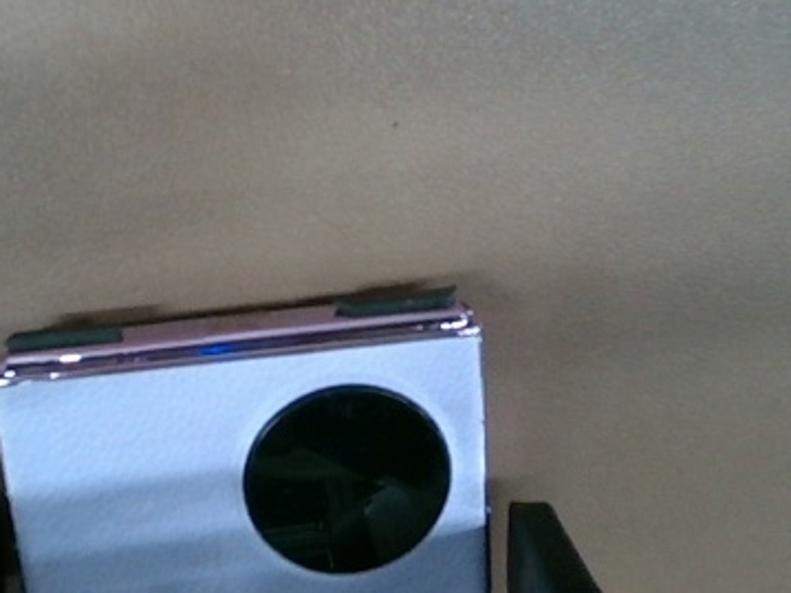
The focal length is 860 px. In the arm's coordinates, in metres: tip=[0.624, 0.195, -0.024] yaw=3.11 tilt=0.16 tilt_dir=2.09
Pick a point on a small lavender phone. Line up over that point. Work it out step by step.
Small lavender phone: at (133, 541)
Spot straight below the gripper: (259, 522)
Error right in the picture ≈ -0.020 m
Error up in the picture ≈ 0.017 m, after correcting for the viewing angle (in raw pixels, the point is below the landing spot)
Picture right, in the arm's axes = (cos(yaw), sin(yaw)) = (cos(3.11), sin(3.11)) = (-1.000, 0.032)
Picture up, in the arm's axes = (-sin(yaw), cos(yaw)) = (-0.032, -1.000)
Move = error right · picture right + error up · picture up = -0.020 · (-1.000, 0.032) + 0.017 · (-0.032, -1.000) = (0.019, -0.018) m
Goal = tip + move = (0.624, 0.195) + (0.019, -0.018) = (0.643, 0.177) m
Length of the move = √(0.019² + (-0.018)²) = 0.026 m
Already lined up (within 0.02 m)? 0.026 ≥ 0.02, so no
